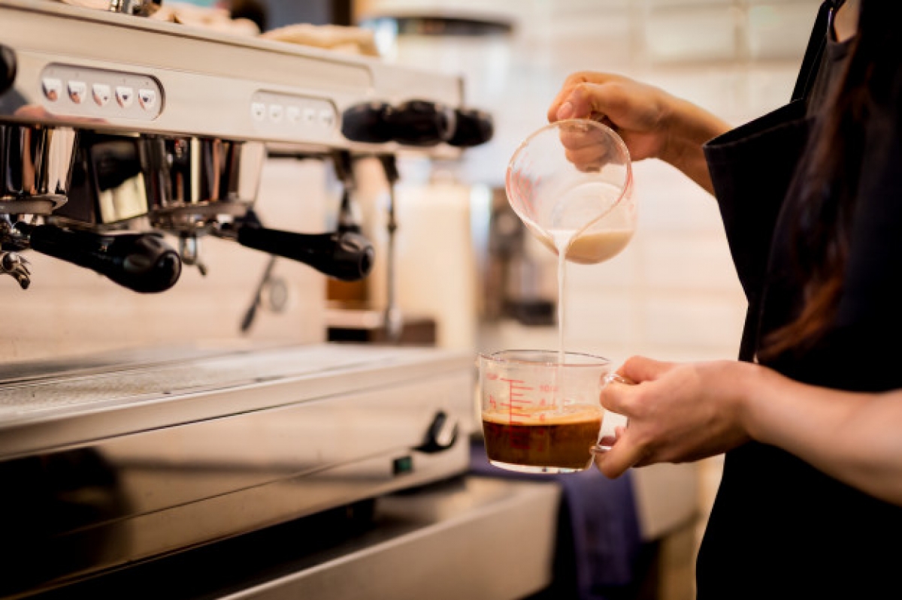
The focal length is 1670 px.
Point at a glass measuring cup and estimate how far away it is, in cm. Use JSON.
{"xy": [573, 189], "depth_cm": 117.1}
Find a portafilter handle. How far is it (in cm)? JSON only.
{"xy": [111, 255], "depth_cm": 106.3}
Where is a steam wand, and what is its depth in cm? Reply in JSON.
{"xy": [391, 266], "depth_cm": 141.4}
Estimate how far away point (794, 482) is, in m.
1.033
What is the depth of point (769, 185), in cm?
103.3
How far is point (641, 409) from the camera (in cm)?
100.9
